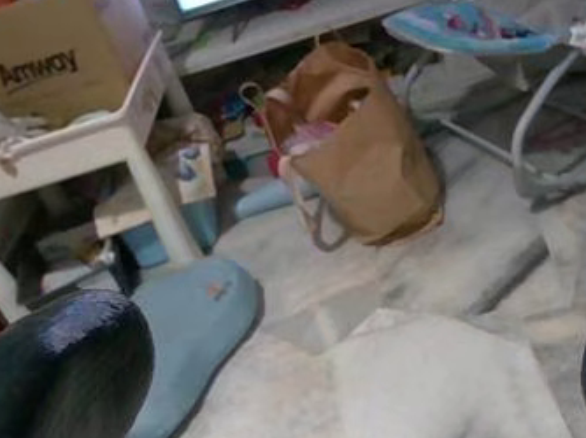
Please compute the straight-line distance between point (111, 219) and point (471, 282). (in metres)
Roughly 0.754 m in a straight line.
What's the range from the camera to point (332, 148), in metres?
Approximately 1.284 m.
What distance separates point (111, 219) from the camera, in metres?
Point (111, 219) sits about 1.528 m away.
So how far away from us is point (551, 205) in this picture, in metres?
Estimated at 1.366 m.
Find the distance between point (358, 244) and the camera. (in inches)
Around 57.6 in.
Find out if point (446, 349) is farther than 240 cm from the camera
nope
